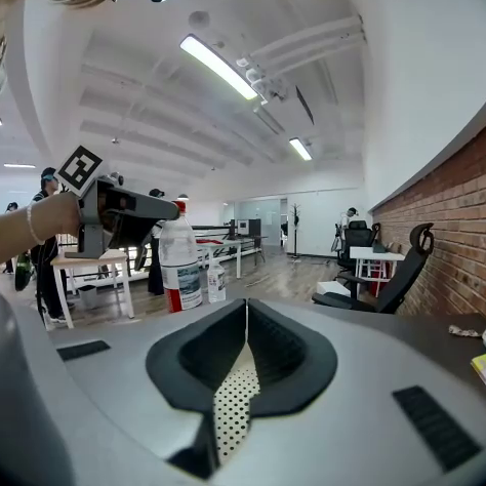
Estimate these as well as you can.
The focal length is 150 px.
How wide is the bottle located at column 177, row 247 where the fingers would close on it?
5.7 centimetres.
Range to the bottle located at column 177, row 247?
22.3 centimetres.
